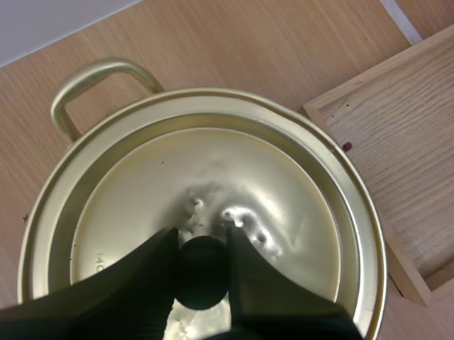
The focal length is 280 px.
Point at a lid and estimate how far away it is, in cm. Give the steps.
Location: (197, 161)
Endpoints: (45, 186), (378, 222)
Apparent span = √((378 - 45)² + (222 - 186)²) = 335 px
True span ≈ 16.4 cm
Distance from the camera = focal length · true span / apparent span = 280 · 16.4 / 335 = 13.7 cm
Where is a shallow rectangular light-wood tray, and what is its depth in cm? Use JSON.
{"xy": [393, 111], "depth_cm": 21.5}
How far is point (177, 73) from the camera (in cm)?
22.2
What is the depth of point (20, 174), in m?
0.204
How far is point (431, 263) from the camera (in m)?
0.200
